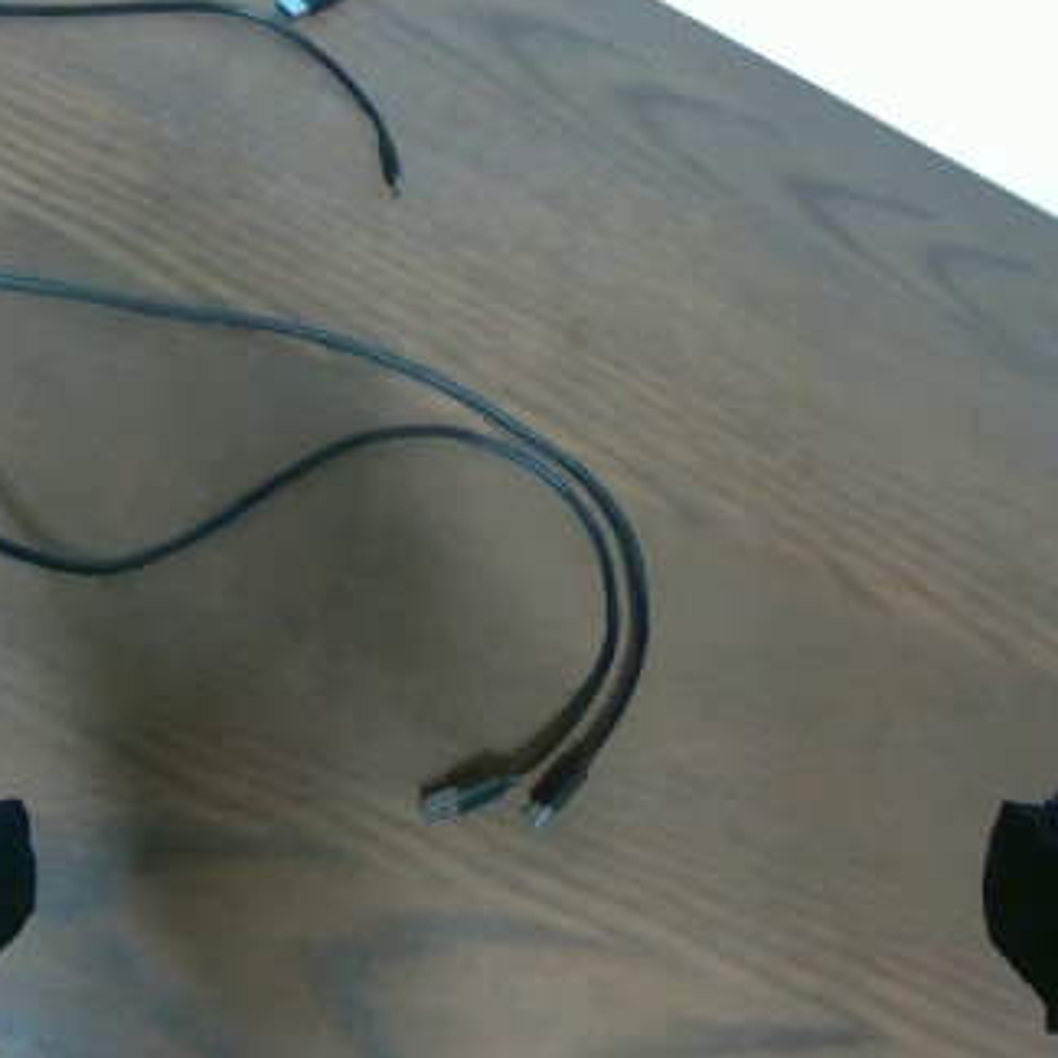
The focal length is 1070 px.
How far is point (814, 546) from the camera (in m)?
0.493
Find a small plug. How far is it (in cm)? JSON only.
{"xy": [478, 782], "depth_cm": 38.1}
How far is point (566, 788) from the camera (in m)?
0.391
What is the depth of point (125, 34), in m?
0.479
